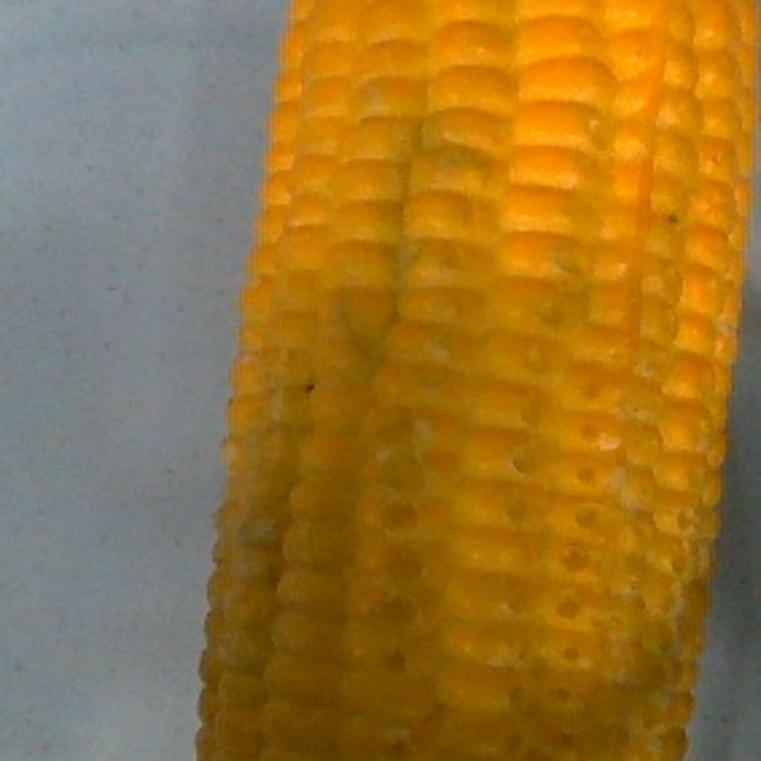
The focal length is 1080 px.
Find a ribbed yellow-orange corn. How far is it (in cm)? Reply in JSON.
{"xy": [479, 436], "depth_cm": 9.1}
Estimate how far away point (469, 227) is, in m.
0.093
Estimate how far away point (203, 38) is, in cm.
14.7
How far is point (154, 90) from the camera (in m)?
0.148
